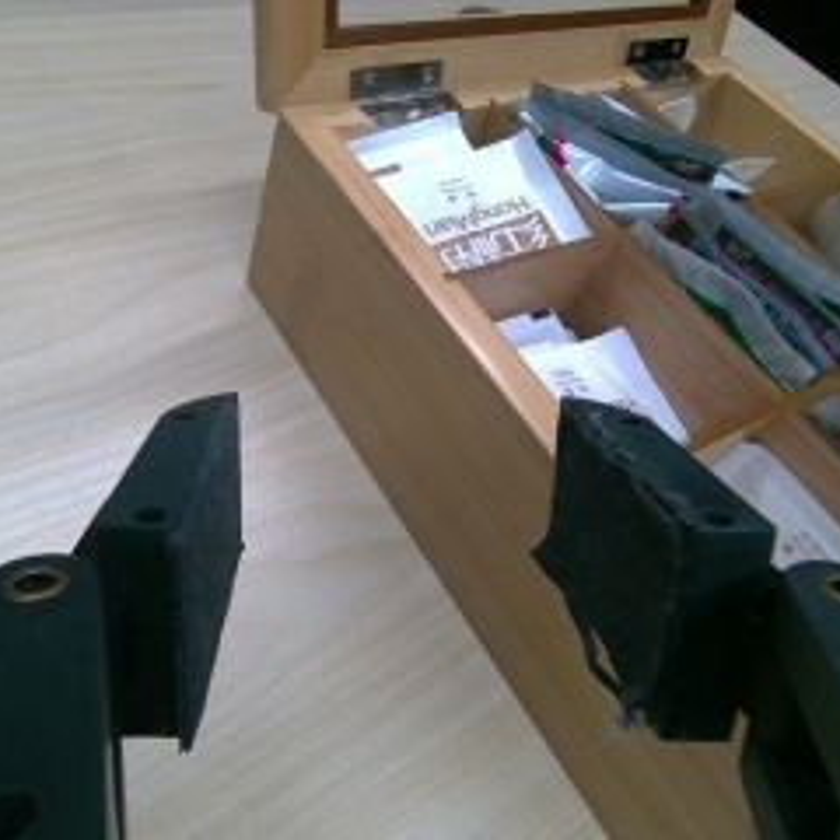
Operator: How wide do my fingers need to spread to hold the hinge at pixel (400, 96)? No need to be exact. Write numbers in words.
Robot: twenty millimetres
